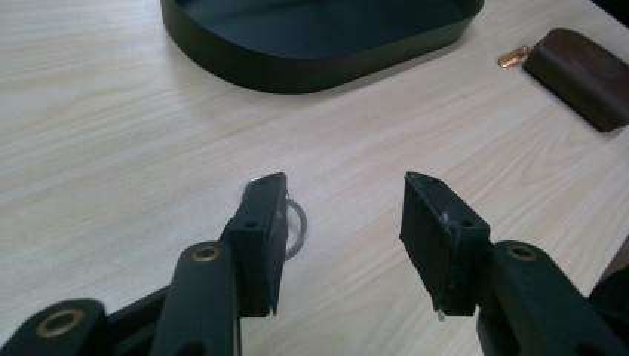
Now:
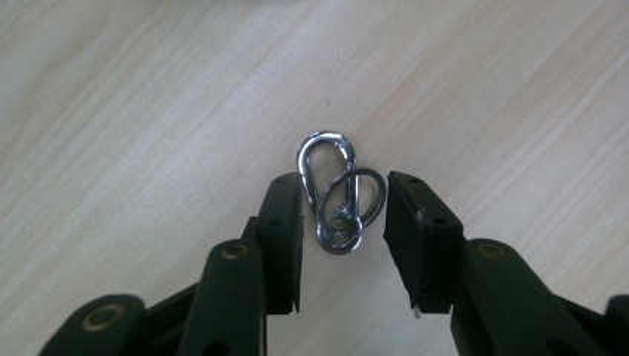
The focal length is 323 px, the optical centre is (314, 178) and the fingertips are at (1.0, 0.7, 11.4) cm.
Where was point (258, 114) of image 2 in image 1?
[215, 163]
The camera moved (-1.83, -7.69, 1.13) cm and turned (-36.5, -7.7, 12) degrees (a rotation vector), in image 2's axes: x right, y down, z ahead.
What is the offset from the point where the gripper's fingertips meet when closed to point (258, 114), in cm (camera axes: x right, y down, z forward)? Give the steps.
In image 1: (215, 163)
Lens distortion: small
With the camera's turn undone = (215, 163) rotated by (36.5, 7.7, -12) degrees = (217, -53)
Shift in y = -53 - 114 = -167 px
Pixels from centre = -53 - 178 = -231 px
Depth = (focal length * move down - pixels from centre * move ahead) / shift = (323 * (-7.69) - (-231) * 1.13) / (-167) = (-2483.87 - (-261.03)) / (-167) = -2222.84 / (-167) = 13.3 cm
Right of the camera = (x - centre x) * depth / focal length = (258 - 314) * 13.3 / 323 = -2.3 cm
Down from the camera = (y - centre y) * depth / focal length = (114 - 178) * 13.3 / 323 = -2.6 cm
Offset = (right, down, depth) - fingertips = (-2.3, -2.6, 13.3) - (1.0, 0.7, 11.4) = (-3.3, -3.3, 1.9) cm
Between the fingers? no
